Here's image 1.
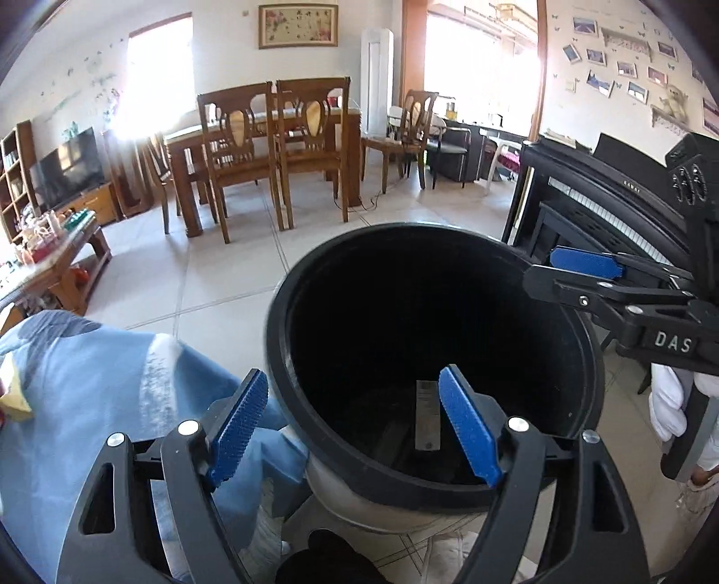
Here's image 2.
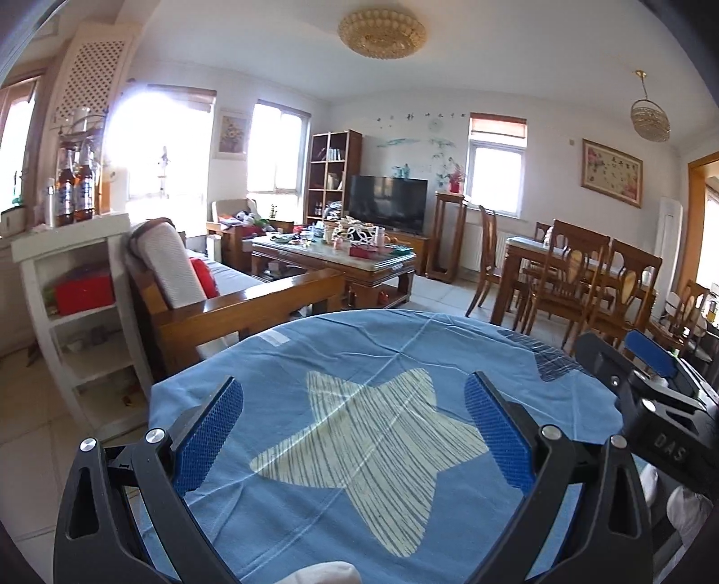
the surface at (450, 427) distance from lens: 0.8 feet.
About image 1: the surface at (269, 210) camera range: 6.8 feet.
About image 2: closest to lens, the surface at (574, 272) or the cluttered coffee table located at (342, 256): The surface at (574, 272).
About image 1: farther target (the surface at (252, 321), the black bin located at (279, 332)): The surface at (252, 321).
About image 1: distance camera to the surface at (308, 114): 4.5 feet.
